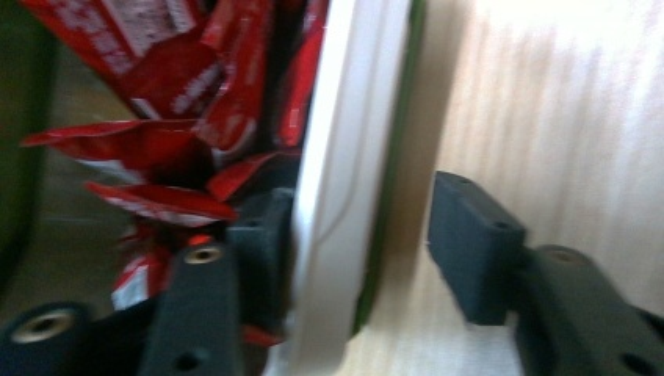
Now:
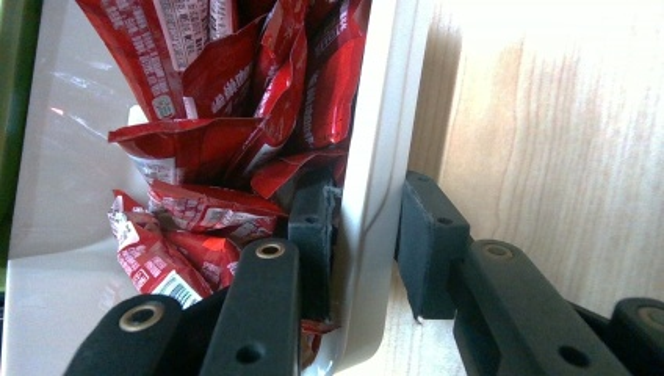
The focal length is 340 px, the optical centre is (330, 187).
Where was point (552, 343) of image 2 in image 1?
on the gripper
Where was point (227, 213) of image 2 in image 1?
moved
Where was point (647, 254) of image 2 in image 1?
out of view
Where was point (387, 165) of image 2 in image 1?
moved
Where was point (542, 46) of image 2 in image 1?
out of view
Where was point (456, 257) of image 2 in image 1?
on the gripper
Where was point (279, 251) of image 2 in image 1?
on the gripper
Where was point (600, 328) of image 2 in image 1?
on the gripper
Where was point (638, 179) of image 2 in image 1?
out of view
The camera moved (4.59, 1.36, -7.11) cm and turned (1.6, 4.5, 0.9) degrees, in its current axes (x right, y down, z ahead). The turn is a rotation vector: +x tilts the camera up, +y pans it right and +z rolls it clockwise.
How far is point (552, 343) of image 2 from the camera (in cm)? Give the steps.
Same point in image 1: it moves with the camera, so can't triangulate
Depth ≈ 4.7 cm
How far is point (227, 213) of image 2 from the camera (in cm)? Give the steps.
Same point in image 1: it moved, so can't triangulate
Depth ≈ 9.3 cm
